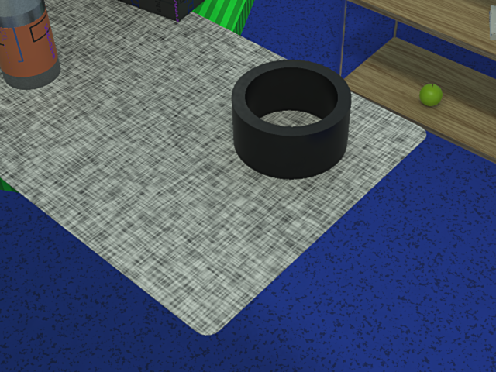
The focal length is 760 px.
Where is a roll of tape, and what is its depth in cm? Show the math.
Location: (291, 94)
Edge pixels: (232, 119), (349, 119)
Size in pixels = 349 - 232 = 117 px
Actual size ≈ 9.3 cm
Depth = focal length × actual size / size in pixels = 760 × 9.3 / 117 = 60.4 cm
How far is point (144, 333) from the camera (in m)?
1.627
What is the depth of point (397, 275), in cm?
171.9
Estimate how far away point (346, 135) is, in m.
0.623
